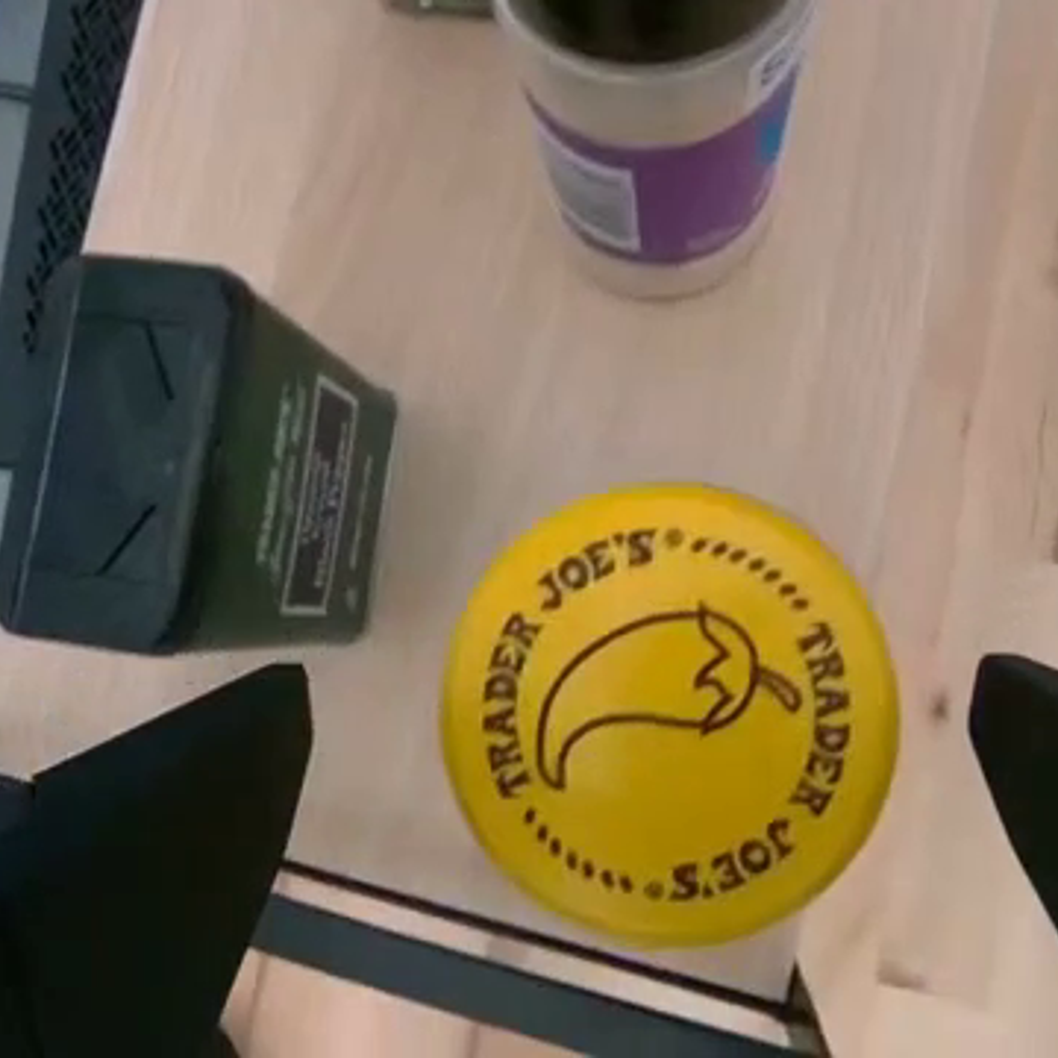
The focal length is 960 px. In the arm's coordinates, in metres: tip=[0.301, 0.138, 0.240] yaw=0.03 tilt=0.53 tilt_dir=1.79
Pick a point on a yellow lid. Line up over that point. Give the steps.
Yellow lid: at (674, 724)
Going straight down, the gripper lands at: (657, 704)
Error right in the image: about 0.002 m
Error up in the image: about -0.001 m
Image right, in the arm's axes = (cos(yaw), sin(yaw)) = (cos(0.03), sin(0.03)) = (1.000, 0.030)
Image up, in the arm's axes = (-sin(yaw), cos(yaw)) = (-0.030, 1.000)
Move = error right * image right + error up * image up = 0.002 * (1.000, 0.030) + (-0.001) * (-0.030, 1.000) = (0.002, -0.001) m
Goal = tip + move = (0.301, 0.138) + (0.002, -0.001) = (0.303, 0.137) m
Length of the move = sqrt(0.002^2 + (-0.001)^2) = 0.002 m
Lined up to begin with (within 0.02 m)? 0.002 < 0.02, so yes
